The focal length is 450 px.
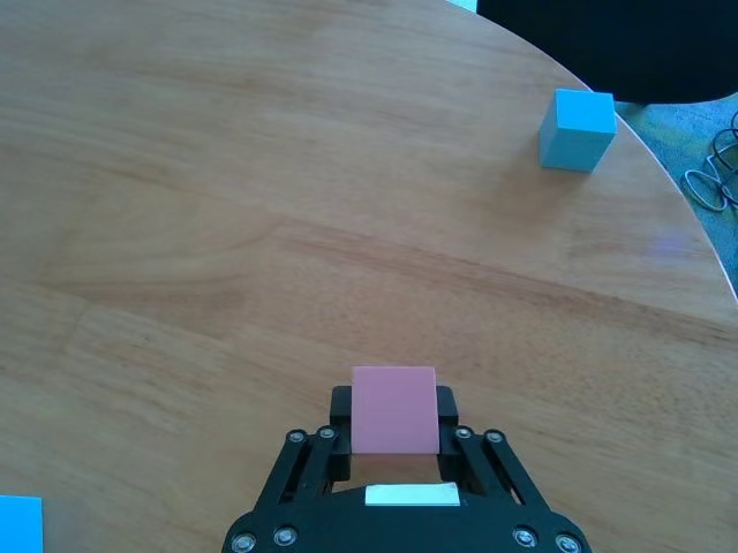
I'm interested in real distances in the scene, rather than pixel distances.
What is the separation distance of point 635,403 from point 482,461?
0.11m

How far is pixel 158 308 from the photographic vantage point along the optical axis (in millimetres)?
222

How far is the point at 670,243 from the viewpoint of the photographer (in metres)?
0.23

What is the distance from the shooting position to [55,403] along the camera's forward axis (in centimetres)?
20.2

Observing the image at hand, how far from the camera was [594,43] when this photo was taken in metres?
0.81

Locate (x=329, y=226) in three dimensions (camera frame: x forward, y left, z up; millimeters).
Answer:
(243, 18, 29)

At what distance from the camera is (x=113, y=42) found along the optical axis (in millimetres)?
320

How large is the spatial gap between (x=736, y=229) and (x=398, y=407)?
4.342ft

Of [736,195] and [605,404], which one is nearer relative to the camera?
[605,404]

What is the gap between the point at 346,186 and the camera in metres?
0.26

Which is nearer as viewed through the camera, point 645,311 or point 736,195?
point 645,311

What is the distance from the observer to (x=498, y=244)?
0.774ft

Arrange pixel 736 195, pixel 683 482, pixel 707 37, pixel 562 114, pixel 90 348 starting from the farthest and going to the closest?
pixel 736 195 > pixel 707 37 > pixel 562 114 > pixel 90 348 > pixel 683 482

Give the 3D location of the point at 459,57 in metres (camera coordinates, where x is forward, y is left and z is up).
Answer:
(0.304, -0.065, 0.152)

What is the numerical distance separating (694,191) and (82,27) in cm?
134.9

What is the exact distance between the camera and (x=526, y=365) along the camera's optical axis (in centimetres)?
20.6

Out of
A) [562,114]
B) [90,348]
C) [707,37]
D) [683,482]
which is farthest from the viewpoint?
[707,37]

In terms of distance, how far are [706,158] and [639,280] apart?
130.1 centimetres

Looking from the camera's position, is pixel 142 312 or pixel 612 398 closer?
pixel 612 398

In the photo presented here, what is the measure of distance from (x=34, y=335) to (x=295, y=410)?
135 millimetres

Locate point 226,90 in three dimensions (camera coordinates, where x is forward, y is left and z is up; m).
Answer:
(0.294, 0.090, 0.125)

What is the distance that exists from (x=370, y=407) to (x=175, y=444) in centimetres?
9.7

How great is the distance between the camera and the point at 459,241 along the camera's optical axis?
9.34 inches
